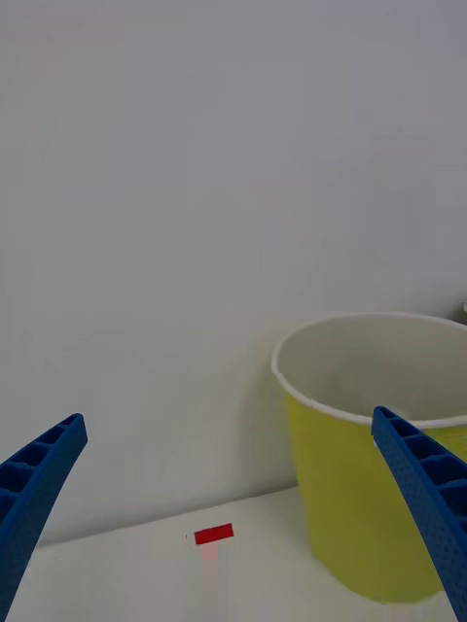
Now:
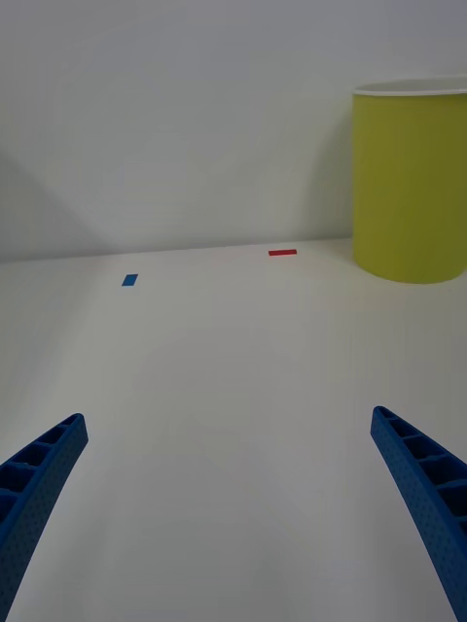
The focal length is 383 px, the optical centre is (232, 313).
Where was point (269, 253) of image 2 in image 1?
[196, 537]
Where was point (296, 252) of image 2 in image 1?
[231, 530]
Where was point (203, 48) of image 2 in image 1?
[74, 312]
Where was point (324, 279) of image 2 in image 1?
[277, 604]
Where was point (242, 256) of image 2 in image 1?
[159, 547]
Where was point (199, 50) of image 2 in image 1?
[69, 315]
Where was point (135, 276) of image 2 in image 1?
out of view
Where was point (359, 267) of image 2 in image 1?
[320, 563]
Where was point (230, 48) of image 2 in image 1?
[110, 309]
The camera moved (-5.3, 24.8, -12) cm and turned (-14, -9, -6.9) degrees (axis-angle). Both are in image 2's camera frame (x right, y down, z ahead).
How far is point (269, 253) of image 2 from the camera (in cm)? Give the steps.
Same point in image 1: (196, 537)
Lens distortion: small
With the camera's turn undone = (196, 537) rotated by (14, 9, 6.9) degrees = (238, 422)
Disparity in y = 422 - 253 = 169 px
Pixels from centre = 422 - 313 = 109 px
Depth = (focal length * move down - pixels from centre * move ahead) / disparity = (383 * 24.8 - 109 * (-12)) / 169 = (9498.4 - (-1308)) / 169 = 10806.4 / 169 = 63.9 cm
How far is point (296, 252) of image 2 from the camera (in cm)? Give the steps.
Same point in image 1: (231, 530)
Lens distortion: small
With the camera's turn undone = (231, 530) rotated by (14, 9, 6.9) degrees = (270, 422)
Disparity in y = 422 - 252 = 170 px
Pixels from centre = 422 - 313 = 109 px
Depth = (focal length * move down - pixels from centre * move ahead) / disparity = (383 * 24.8 - 109 * (-12)) / 170 = (9498.4 - (-1308)) / 170 = 10806.4 / 170 = 63.6 cm
